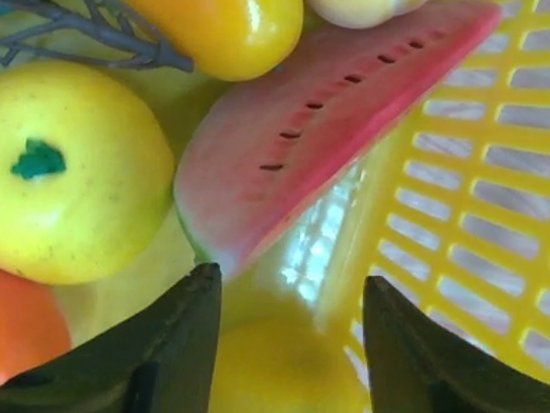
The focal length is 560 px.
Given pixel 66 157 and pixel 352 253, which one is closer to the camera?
pixel 66 157

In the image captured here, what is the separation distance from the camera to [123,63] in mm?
203

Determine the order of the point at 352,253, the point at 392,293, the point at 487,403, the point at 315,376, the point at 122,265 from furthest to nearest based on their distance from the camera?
the point at 352,253, the point at 315,376, the point at 122,265, the point at 392,293, the point at 487,403

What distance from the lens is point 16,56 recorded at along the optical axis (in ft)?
0.689

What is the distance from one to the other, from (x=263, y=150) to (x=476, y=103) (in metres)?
0.103

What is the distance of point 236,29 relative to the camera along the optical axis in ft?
0.626

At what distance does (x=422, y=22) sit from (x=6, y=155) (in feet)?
0.493

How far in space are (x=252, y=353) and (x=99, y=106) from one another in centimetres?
11.9

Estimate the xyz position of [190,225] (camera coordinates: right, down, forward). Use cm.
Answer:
(-2.7, 0.6, 18.0)

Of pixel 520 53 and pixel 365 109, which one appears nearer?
pixel 365 109

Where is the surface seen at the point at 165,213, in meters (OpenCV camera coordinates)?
(-0.040, 0.003, 0.206)

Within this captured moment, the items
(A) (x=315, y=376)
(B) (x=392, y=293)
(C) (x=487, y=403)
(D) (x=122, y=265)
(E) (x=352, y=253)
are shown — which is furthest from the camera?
(E) (x=352, y=253)

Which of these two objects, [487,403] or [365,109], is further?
[365,109]

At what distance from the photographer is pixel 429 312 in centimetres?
23.4

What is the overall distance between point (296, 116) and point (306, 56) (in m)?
0.042

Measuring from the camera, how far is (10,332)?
0.186 meters

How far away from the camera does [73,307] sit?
10.11 inches

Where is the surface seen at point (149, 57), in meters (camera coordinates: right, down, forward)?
(-0.045, -0.053, 0.201)

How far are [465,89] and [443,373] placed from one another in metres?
0.184

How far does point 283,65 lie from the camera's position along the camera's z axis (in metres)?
0.225

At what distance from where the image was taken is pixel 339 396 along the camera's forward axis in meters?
0.231

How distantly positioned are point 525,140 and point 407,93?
5.6 cm

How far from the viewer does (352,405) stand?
236 mm
